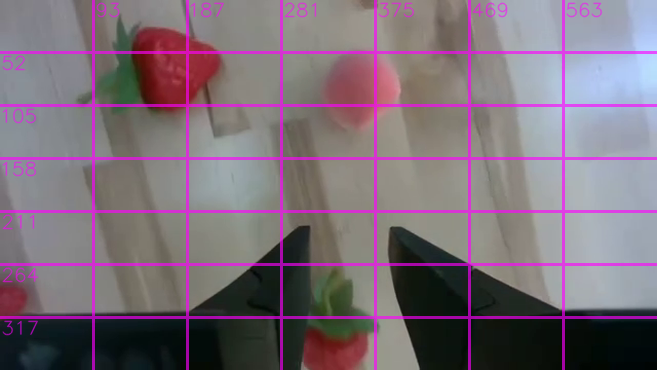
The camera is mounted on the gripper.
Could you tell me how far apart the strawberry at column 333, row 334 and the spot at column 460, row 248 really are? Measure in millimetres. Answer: ~75 millimeters.
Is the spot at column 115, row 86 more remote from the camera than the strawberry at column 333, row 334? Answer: No.
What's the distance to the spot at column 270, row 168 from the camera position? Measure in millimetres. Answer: ~153 millimeters.
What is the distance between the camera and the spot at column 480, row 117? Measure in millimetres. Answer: ~166 millimeters.
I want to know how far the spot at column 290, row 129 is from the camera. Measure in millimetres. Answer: ~153 millimeters.
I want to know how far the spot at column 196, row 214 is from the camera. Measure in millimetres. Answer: ~149 millimeters.
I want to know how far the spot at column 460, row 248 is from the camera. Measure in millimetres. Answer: ~167 millimeters.
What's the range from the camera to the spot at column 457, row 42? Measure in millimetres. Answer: ~163 millimeters.
